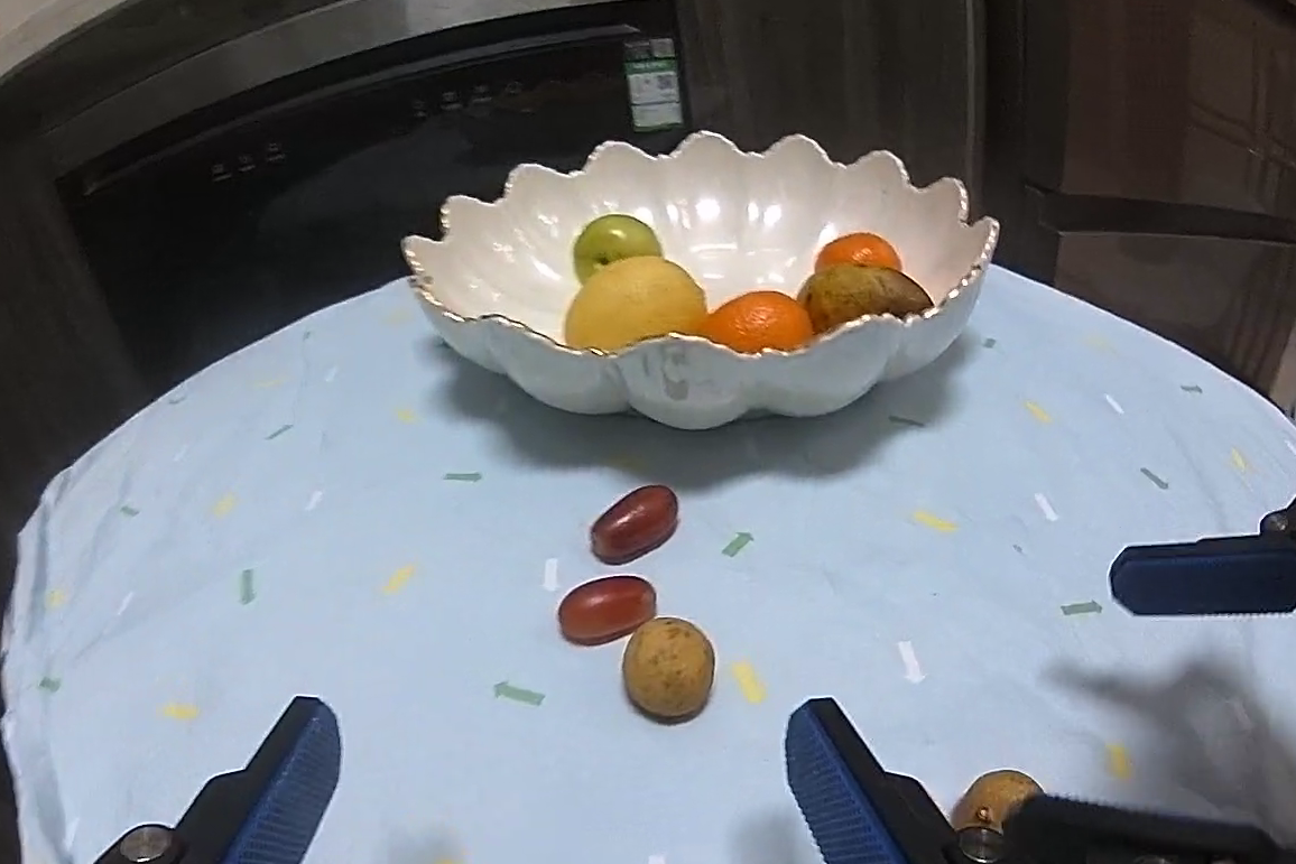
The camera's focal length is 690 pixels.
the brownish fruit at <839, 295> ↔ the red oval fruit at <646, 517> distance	11 centimetres
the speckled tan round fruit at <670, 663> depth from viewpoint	17 centimetres
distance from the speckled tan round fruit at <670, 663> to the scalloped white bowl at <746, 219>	32 centimetres
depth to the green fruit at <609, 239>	33 centimetres
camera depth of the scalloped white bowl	39 centimetres
